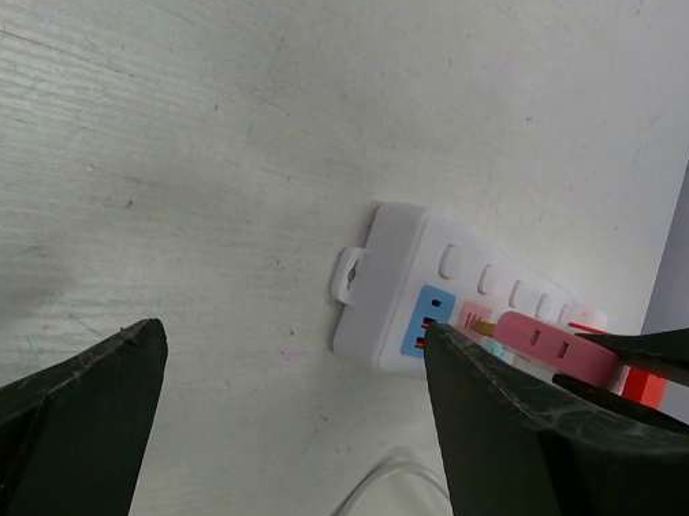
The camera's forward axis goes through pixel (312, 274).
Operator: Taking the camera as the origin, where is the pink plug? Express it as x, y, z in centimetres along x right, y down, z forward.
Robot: 10.6, 3.2, 23.3
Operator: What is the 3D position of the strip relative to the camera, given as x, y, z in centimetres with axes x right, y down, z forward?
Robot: 3.2, 0.4, 24.1
